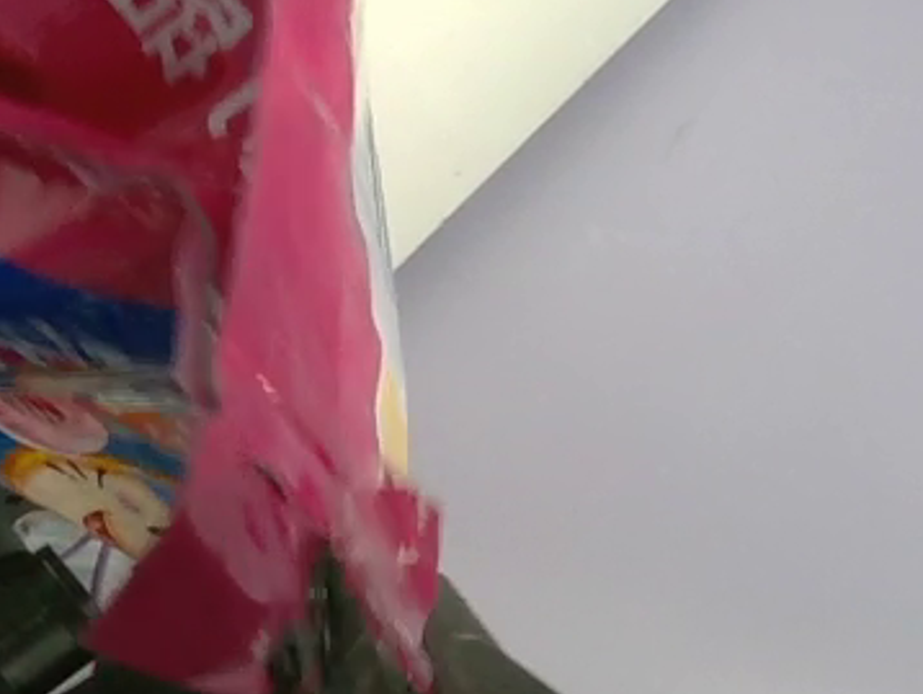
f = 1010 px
Prompt: For this image, determine the depth of the bag at (x=264, y=481). Give it in meters.
Response: Approximately 0.09 meters

